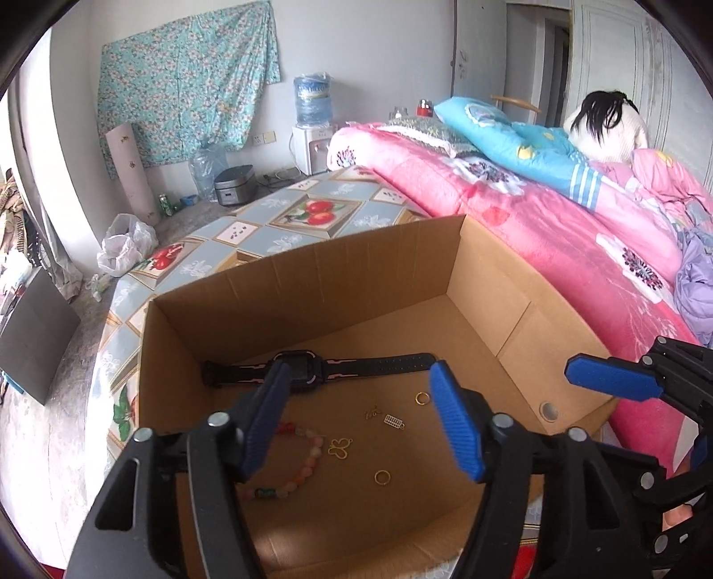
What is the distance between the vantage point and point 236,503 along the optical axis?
0.147ft

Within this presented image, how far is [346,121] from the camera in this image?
1.79 m

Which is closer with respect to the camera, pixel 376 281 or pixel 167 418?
pixel 167 418

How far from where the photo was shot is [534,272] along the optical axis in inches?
7.34

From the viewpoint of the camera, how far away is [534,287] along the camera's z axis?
191 mm

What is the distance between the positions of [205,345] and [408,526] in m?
0.24

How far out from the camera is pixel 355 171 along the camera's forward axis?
1.957 ft

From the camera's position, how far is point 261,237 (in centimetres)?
42.6

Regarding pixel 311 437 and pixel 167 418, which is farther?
pixel 311 437

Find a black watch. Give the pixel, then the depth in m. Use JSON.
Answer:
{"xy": [308, 372], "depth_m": 0.244}

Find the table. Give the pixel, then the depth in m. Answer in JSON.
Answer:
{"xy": [250, 231], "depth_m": 0.438}

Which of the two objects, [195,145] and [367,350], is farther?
[195,145]

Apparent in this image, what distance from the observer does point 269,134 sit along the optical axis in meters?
1.69

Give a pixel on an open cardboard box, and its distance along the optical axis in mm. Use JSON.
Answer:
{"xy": [490, 276], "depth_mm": 240}

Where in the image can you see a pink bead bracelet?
(303, 468)

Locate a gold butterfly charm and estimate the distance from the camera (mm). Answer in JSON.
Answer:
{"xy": [341, 447], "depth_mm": 207}

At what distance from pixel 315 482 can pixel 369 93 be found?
2.32 m

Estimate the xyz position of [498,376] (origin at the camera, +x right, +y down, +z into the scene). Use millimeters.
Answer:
(146, 79, 248)

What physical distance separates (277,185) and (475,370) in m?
1.86

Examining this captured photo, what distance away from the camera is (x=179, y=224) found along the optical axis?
1.46m

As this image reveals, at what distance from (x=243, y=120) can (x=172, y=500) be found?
6.856 feet

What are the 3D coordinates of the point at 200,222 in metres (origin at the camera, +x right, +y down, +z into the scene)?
(-0.963, -0.475, 1.439)
